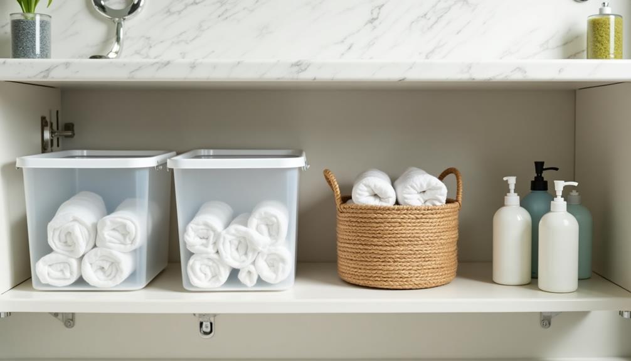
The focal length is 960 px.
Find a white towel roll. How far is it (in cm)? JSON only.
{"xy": [76, 224], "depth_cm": 165.1}
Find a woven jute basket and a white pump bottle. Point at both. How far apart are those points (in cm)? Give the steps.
Woven jute basket: at (397, 241), depth: about 168.7 cm
White pump bottle: at (559, 246), depth: about 167.3 cm
Offset across the image: about 28.1 cm
Depth offset = 168.7 - 167.3 = 1.4 cm
Straight-line distance = sqrt(offset across the image^2 + depth offset^2) = sqrt(28.1^2 + 1.4^2) = 28.1 cm
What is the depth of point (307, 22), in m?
1.893
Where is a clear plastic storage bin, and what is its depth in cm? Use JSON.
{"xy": [103, 204], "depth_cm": 170.2}
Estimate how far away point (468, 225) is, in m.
1.941
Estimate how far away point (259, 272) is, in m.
1.670
